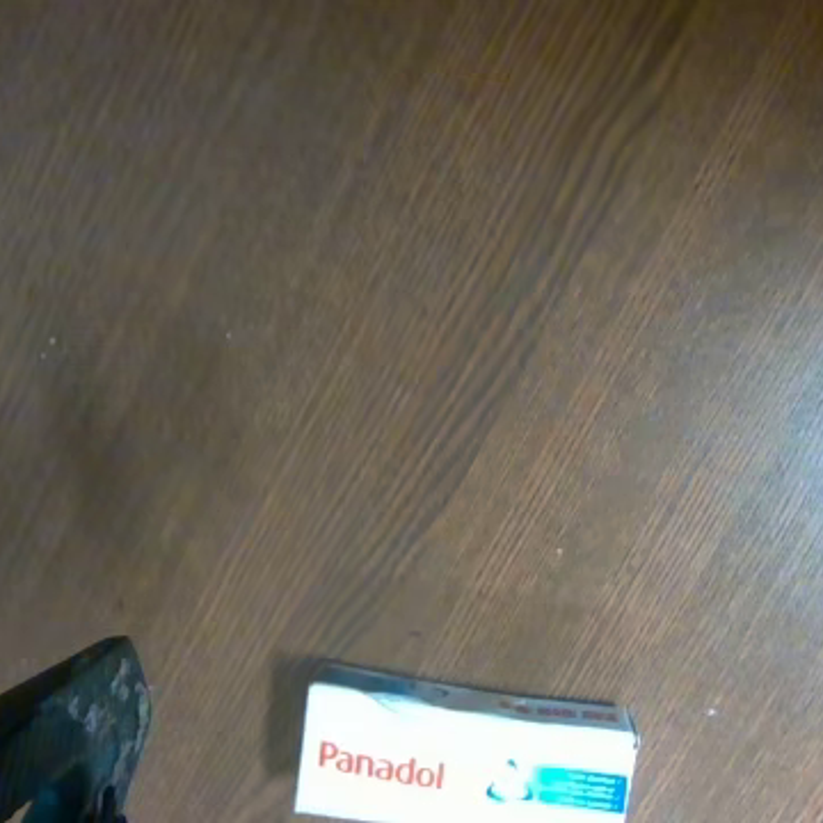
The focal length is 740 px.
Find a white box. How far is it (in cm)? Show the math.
Position in the image: (426, 750)
Opposite edges: (305, 737), (629, 781)
Apparent size = √((629 − 305)² + (781 − 737)²) = 327 px
Real size ≈ 11.9 cm
Distance from the camera = focal length × real size ÷ apparent size = 740 × 11.9 ÷ 327 = 26.9 cm
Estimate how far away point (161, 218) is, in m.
0.293
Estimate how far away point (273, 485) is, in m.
0.297
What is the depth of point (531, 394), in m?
0.291
